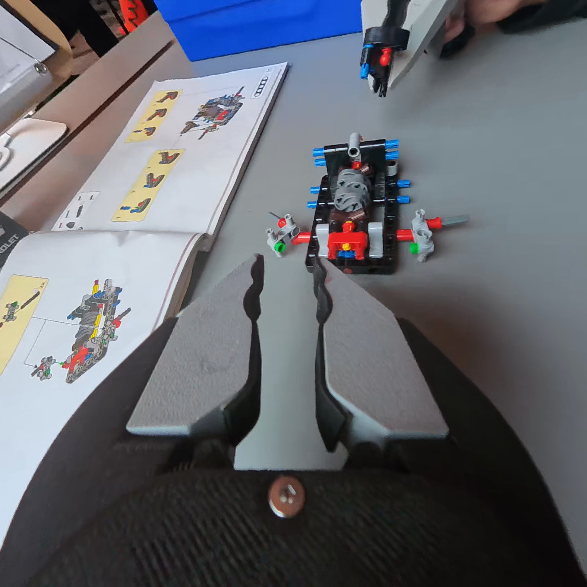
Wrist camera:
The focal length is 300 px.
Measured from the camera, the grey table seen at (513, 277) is 17 cm away.
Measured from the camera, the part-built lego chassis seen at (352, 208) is 19 cm away.
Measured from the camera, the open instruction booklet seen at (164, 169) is 30 cm away.
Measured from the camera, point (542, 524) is 5 cm away.
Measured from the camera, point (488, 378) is 15 cm away.
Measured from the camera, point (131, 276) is 23 cm away.
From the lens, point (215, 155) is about 29 cm away.
